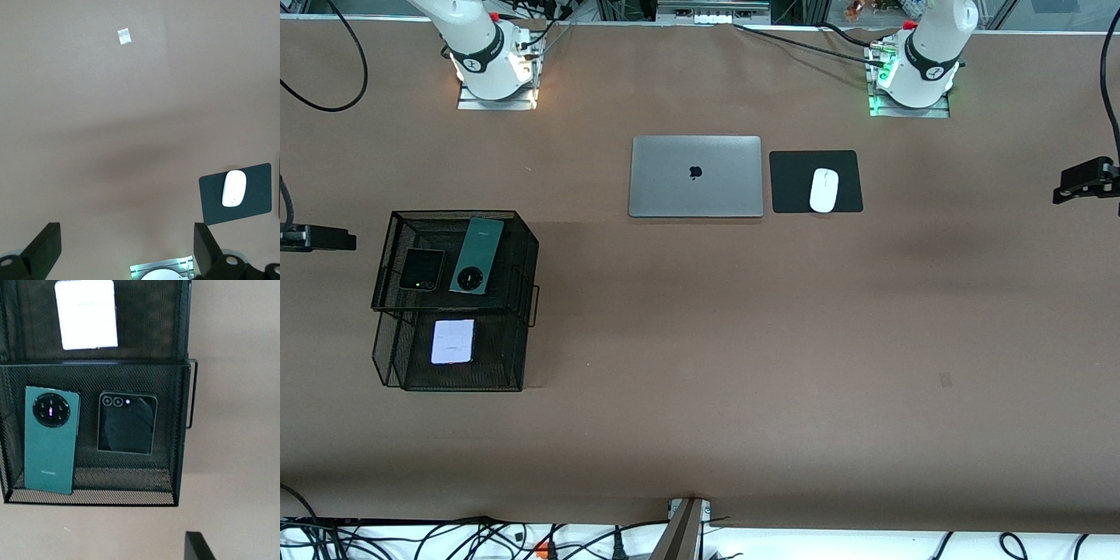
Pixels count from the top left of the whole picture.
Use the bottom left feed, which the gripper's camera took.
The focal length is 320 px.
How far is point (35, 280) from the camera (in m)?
0.47
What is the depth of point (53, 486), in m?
0.45
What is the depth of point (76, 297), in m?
0.40
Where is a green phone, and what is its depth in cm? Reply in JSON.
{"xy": [50, 439], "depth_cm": 42.3}
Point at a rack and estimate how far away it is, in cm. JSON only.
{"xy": [89, 365], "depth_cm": 36.7}
